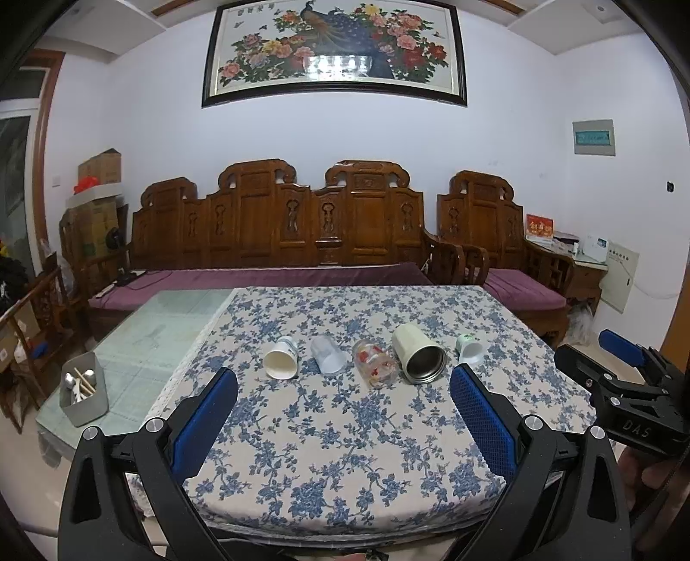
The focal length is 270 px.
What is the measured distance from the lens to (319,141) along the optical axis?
1469 millimetres

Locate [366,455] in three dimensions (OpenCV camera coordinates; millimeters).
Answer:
(35, 253, 361)

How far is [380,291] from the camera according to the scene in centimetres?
95.6

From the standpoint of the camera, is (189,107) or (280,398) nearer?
(280,398)

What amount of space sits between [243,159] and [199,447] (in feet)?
5.89

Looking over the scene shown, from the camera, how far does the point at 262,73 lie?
125.0 centimetres

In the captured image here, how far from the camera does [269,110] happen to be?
137.1 centimetres

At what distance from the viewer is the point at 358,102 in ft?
4.52

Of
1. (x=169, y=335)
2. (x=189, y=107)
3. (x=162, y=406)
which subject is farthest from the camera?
(x=189, y=107)

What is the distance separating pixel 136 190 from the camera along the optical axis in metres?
1.48

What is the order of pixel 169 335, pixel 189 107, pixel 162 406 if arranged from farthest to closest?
pixel 189 107, pixel 169 335, pixel 162 406

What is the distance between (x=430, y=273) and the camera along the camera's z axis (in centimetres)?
144.2

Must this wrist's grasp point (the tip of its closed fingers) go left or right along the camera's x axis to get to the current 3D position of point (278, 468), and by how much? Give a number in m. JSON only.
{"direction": "left", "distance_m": 0.099}

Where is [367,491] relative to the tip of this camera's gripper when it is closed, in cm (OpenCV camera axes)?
(3.3, 24.4, 16.6)

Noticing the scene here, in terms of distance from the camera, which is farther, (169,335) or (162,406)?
(169,335)

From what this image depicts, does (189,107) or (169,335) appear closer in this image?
(169,335)

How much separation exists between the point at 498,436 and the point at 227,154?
6.192 feet

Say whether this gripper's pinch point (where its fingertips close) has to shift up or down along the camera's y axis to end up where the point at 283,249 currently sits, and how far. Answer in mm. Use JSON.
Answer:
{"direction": "up", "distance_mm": 305}

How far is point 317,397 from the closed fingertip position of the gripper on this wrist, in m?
0.39

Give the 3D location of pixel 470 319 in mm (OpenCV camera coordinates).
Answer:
(395, 80, 766)

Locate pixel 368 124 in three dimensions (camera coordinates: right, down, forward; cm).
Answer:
(15.3, -107.4, 143.2)

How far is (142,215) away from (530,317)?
2593 millimetres

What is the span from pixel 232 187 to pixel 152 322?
113.0 centimetres

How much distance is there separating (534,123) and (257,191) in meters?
2.19

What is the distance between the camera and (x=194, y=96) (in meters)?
1.27

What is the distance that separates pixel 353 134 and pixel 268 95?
2.099 feet

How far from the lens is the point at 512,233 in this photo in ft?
5.24
